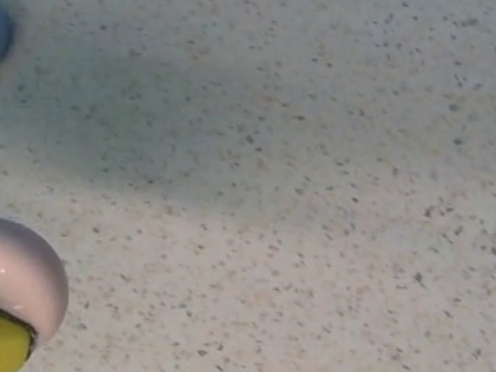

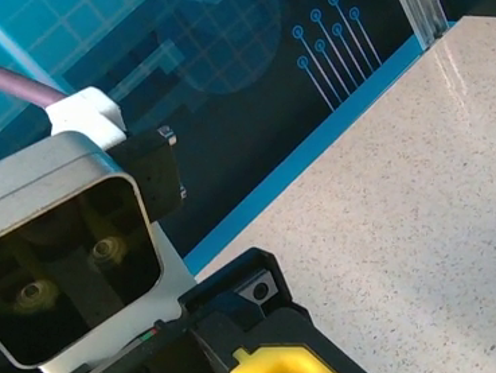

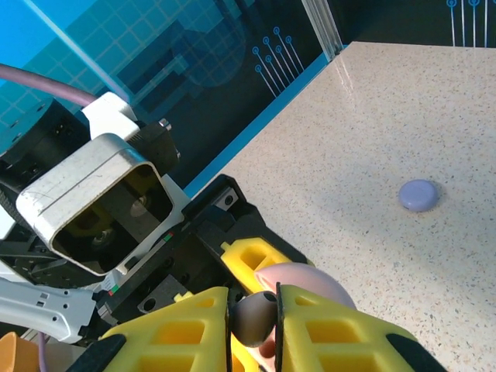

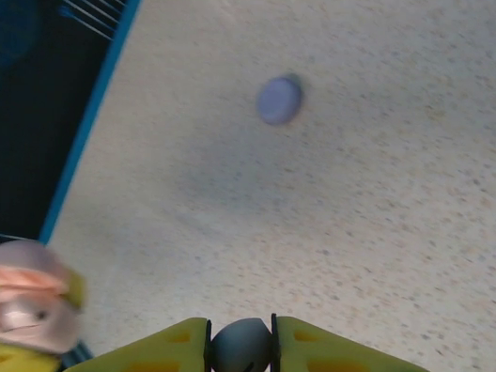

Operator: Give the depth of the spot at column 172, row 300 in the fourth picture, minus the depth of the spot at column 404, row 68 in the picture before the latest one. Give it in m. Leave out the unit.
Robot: -0.199
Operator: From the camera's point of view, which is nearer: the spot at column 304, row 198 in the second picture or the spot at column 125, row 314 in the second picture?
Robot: spot at column 125, row 314 in the second picture
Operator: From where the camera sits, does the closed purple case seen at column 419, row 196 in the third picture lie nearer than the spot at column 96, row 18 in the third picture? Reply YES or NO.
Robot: YES
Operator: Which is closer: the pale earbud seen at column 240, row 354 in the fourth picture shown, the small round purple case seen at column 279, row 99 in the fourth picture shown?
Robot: pale earbud
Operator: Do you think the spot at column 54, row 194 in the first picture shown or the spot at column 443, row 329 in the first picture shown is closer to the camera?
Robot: spot at column 443, row 329 in the first picture shown
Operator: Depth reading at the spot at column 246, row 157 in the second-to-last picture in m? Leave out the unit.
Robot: 0.718
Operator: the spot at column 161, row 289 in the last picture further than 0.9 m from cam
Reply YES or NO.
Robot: NO
